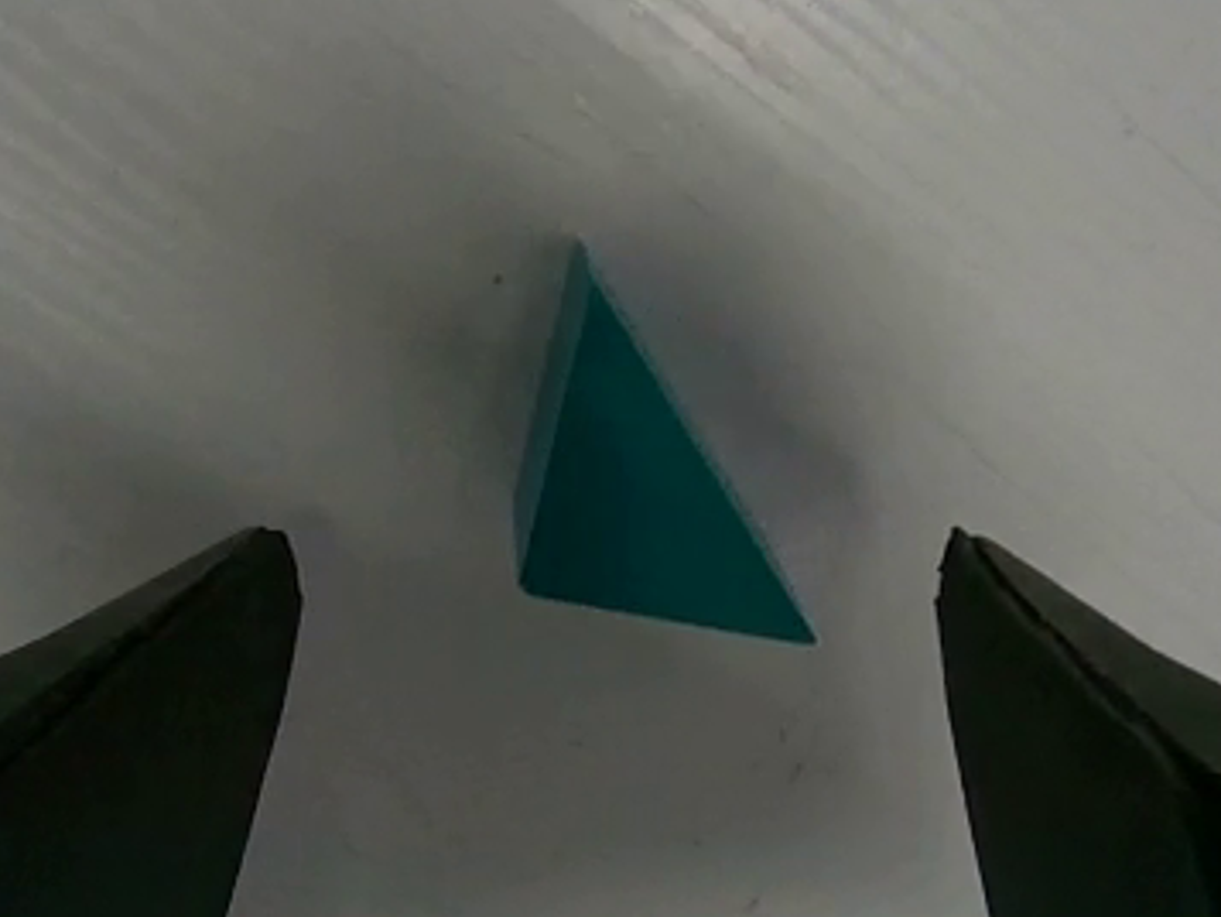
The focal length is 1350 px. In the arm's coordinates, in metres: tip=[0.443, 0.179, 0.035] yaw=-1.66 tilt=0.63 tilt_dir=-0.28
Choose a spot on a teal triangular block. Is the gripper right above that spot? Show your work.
Teal triangular block: at (637, 528)
Going straight down, the gripper lands at: (615, 562)
Offset right in the picture ≈ 0.002 m
Offset up in the picture ≈ 0.005 m
Picture right, in the arm's axes = (cos(yaw), sin(yaw)) = (cos(-1.66), sin(-1.66)) = (-0.089, -0.996)
Picture up, in the arm's axes = (-sin(yaw), cos(yaw)) = (0.996, -0.089)
Move = offset right * picture right + offset up * picture up = 0.002 * (-0.089, -0.996) + 0.005 * (0.996, -0.089) = (0.005, -0.002) m
New position = tip + move = (0.443, 0.179) + (0.005, -0.002) = (0.448, 0.177) m
Length of the move = sqrt(0.005^2 + (-0.002)^2) = 0.005 m
Lined up (within 0.02 m)? 0.005 < 0.02, so yes
